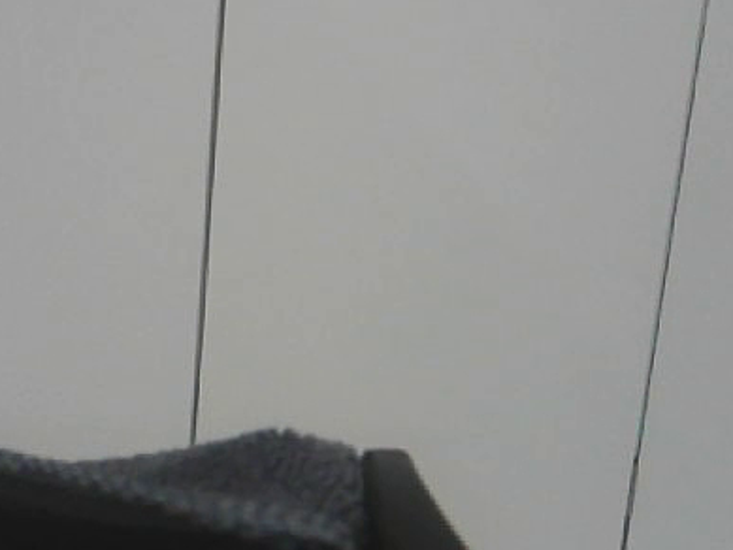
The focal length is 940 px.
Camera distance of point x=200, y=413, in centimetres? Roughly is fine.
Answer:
The camera is 79 centimetres from point x=200, y=413.
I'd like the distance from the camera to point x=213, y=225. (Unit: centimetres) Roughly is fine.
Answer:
It's about 75 centimetres away.
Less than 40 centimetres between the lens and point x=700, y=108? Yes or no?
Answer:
No.
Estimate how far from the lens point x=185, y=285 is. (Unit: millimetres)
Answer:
762 millimetres or so.
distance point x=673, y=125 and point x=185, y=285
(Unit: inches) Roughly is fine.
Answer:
15 inches or so.
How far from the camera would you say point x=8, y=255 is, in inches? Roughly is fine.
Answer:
About 31 inches from the camera.
